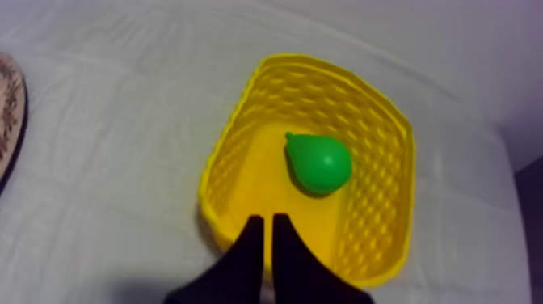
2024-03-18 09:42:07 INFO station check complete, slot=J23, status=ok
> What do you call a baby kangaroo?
A joey
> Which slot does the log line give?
J23
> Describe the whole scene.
A yellow container with textured sides sits on a pale, slightly wrinkled surface, with a rounded green object inside it. The dark tips of a gripper show at the bottom, and part of a round patterned item is visible at the left edge.
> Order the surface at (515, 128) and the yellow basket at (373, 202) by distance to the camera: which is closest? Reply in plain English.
The yellow basket at (373, 202) is closer to the camera.
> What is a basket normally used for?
Holding or carrying things
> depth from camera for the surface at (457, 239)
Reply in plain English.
About 0.398 m from the camera.
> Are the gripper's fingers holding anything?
No, the gripper's fingers are not holding anything.
